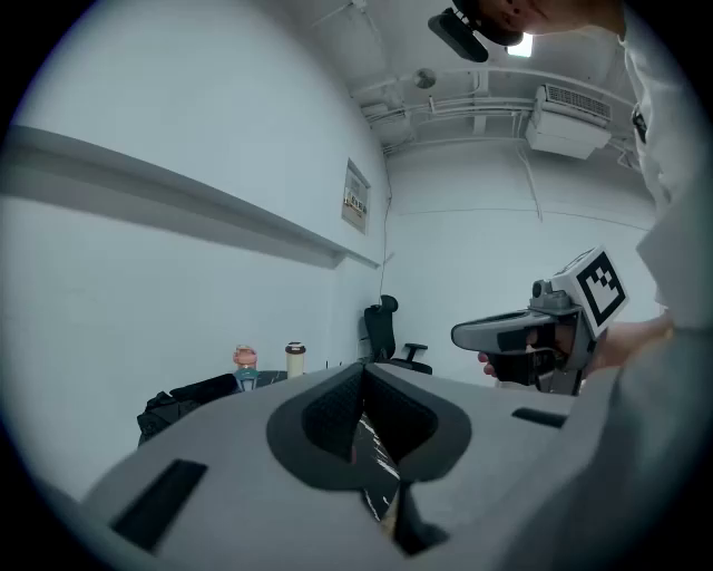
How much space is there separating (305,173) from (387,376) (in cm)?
103.8

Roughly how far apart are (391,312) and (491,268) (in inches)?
44.90

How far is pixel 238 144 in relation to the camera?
1.544 feet

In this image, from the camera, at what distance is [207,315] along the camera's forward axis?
56.1 cm

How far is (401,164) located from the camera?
198.6 cm

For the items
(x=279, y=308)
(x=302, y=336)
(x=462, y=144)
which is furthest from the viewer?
(x=462, y=144)

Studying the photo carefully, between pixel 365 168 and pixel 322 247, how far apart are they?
3.191ft

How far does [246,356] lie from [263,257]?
497mm

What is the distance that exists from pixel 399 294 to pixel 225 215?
5.490 ft

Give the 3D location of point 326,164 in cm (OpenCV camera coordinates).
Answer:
(-22.0, -77.9, 98.3)

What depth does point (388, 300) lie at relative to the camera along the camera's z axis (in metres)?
1.633

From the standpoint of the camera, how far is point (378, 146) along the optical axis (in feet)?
5.891

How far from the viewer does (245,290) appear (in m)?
0.728

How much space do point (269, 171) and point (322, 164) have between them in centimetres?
44.5

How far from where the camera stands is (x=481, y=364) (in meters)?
1.380

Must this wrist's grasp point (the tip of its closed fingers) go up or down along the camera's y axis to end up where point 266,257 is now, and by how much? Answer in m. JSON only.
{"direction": "up", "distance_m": 0.180}

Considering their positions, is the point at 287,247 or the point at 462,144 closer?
the point at 287,247

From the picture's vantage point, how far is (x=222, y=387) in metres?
0.462

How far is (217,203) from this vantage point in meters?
0.549

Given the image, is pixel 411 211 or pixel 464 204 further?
pixel 411 211

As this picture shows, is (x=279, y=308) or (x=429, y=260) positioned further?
(x=429, y=260)

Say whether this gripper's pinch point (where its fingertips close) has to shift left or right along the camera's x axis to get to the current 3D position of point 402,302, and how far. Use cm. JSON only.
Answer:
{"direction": "right", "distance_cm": 46.7}

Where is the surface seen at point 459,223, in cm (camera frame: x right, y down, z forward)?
(108.3, -62.1, 161.7)

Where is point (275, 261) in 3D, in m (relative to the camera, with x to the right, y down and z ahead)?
(-0.473, -0.108, 0.884)

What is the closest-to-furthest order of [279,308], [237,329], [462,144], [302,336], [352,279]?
[237,329]
[279,308]
[302,336]
[352,279]
[462,144]

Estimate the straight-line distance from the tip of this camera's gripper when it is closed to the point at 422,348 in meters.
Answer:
1.770

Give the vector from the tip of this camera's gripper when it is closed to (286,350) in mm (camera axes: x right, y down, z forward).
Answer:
(-322, 249, 550)
